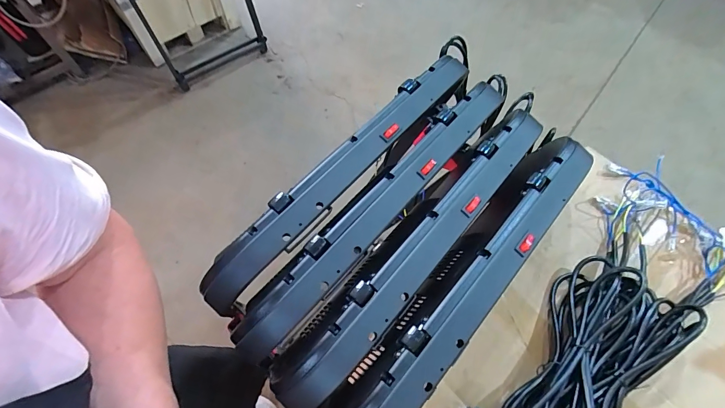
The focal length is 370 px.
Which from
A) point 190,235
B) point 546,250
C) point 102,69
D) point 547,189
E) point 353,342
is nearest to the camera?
point 353,342

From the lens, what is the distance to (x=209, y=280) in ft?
1.312

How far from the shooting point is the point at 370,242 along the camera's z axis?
0.396 m

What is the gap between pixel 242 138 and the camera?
1.755 meters

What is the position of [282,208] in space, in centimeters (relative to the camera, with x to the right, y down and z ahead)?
(-8.8, 0.5, 40.5)

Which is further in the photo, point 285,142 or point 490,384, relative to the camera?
point 285,142

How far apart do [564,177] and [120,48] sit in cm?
220.3

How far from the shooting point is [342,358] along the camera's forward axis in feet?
1.143

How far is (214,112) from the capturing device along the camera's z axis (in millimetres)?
1839

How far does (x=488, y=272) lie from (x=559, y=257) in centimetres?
19.0

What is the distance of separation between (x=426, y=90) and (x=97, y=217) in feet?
1.278

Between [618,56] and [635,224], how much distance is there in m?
1.782

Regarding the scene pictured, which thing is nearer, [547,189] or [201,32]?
[547,189]

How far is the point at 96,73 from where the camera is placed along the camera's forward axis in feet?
6.075

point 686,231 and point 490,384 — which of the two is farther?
point 686,231

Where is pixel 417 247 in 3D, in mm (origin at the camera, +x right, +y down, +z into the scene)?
(59, 46, 393)

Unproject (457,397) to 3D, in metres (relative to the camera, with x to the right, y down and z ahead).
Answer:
(0.110, 0.225, 0.426)

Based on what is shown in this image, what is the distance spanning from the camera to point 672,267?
19.80 inches

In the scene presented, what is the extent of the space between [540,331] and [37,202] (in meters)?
0.525

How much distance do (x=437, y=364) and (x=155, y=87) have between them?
1992 mm

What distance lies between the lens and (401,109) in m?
0.470

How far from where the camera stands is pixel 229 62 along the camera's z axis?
1.994 metres

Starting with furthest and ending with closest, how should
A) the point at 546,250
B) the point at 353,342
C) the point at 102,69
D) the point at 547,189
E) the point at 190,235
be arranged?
the point at 102,69, the point at 190,235, the point at 546,250, the point at 547,189, the point at 353,342
